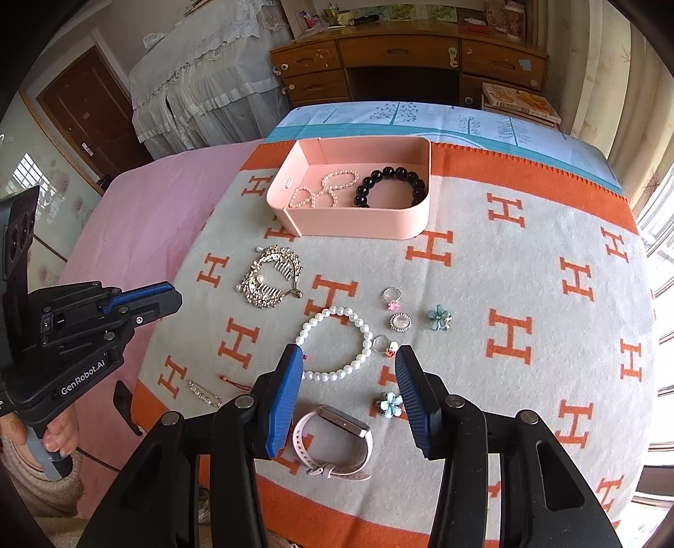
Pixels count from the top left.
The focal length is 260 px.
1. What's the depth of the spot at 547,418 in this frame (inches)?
6.2
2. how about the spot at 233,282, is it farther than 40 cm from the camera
no
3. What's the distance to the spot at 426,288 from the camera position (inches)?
9.3
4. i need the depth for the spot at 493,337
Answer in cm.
20.2
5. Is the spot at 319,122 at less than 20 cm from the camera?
no
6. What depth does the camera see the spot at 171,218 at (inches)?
24.6
